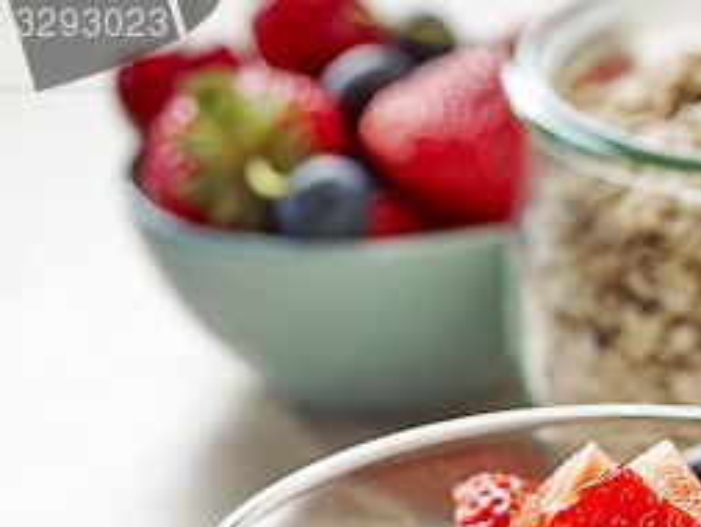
(1) Please tell me the depth of the green ceramic bowl at pixel (347,312) as seen from the camera. Answer in millimetres. Tell me briefly.
Solution: 680 mm or so.
(2) Give me the range from the camera to the strawberry at pixel (234,142). Answer in millimetres. Tell me briefly.
Solution: The depth is 685 mm.
(3) Give the 3D distance separating the green ceramic bowl at pixel (347,312) and the strawberry at pixel (234,142). Answer in millimetres. Tell me briefly.
Solution: Approximately 41 mm.
